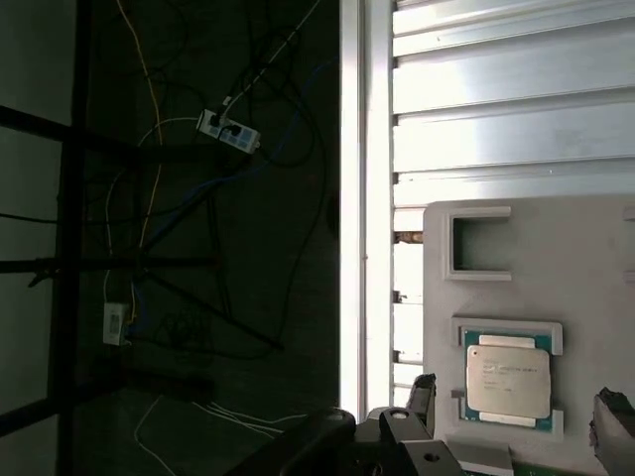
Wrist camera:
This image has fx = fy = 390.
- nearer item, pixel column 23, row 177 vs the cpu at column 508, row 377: cpu at column 508, row 377
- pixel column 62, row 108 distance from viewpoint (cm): 124.7
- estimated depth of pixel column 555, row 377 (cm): 20.5
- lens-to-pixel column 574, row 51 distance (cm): 21.4
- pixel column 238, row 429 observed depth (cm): 111.2
